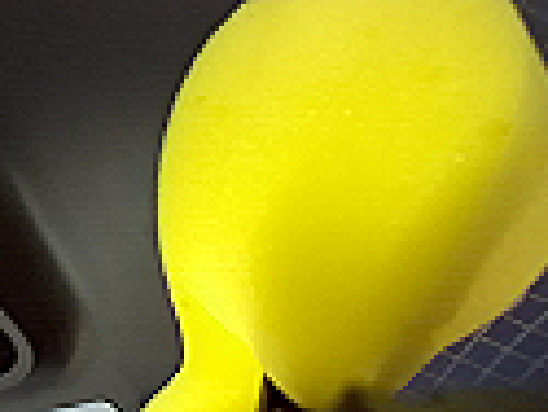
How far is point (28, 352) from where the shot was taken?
0.804ft

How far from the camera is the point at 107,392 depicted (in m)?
0.285

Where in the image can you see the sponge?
(361, 186)

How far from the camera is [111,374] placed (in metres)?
0.276

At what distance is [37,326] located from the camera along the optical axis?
0.243 meters

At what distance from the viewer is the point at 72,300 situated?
246 millimetres

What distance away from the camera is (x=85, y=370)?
10.82 inches

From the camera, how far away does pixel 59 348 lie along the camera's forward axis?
0.845ft

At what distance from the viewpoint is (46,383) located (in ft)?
0.901
